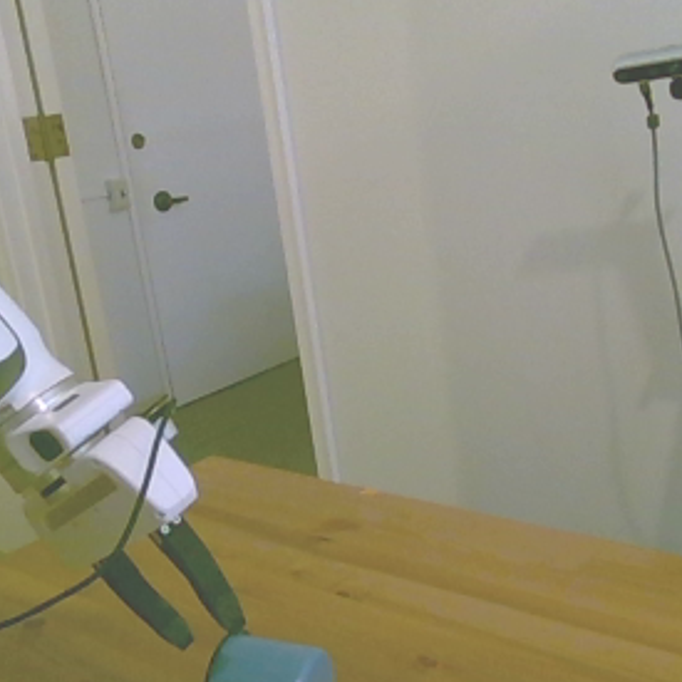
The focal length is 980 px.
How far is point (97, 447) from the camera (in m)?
0.67
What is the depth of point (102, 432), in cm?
68.2
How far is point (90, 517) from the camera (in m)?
0.74
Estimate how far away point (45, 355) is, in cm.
73.3
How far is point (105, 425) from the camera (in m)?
0.69
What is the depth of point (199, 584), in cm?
71.2
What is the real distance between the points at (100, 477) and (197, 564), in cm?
9.5
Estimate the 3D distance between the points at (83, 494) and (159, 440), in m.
0.09
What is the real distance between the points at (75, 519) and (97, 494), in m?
0.06
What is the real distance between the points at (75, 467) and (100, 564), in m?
0.14
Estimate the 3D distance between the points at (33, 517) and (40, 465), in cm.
12.1
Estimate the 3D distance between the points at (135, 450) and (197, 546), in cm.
9.3
